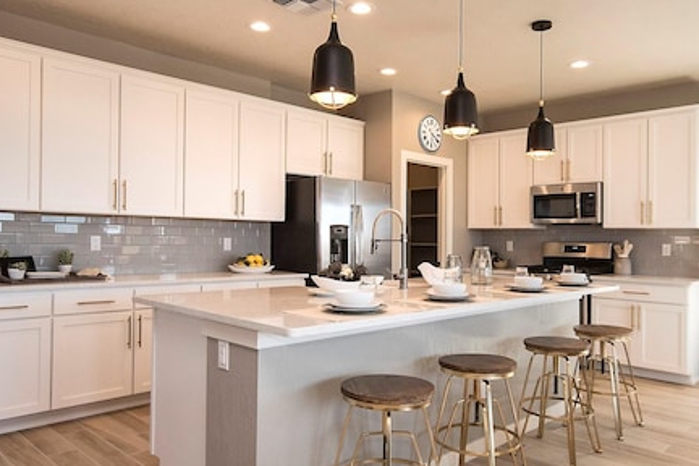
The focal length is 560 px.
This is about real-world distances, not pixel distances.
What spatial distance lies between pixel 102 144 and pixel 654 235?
4.96 meters

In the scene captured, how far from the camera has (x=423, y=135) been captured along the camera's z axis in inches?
232

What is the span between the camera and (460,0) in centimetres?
346

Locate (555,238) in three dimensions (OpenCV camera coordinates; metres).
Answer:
(2.31, 0.06, 6.05)

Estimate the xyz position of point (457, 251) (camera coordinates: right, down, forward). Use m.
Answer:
(1.24, 0.21, 6.30)

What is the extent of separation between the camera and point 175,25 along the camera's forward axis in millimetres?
4064

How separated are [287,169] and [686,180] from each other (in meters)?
3.62

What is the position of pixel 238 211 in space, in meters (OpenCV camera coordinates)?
(-0.94, -0.19, 4.89)

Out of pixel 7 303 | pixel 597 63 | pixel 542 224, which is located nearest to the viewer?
pixel 7 303

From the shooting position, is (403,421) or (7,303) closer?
(403,421)

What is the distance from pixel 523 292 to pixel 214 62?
11.1ft

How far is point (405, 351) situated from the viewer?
275 centimetres

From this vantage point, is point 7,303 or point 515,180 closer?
point 7,303

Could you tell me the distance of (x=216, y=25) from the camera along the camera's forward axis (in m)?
4.03

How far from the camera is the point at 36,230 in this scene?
4.14 m

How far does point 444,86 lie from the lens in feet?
17.8

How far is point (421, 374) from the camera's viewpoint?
112 inches

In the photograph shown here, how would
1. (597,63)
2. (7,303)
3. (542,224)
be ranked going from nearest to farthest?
1. (7,303)
2. (597,63)
3. (542,224)

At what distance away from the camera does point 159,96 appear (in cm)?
443

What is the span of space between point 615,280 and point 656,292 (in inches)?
14.6

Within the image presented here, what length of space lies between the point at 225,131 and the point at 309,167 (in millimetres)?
899

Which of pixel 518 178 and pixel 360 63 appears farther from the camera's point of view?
pixel 518 178

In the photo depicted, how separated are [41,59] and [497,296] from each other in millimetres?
3339
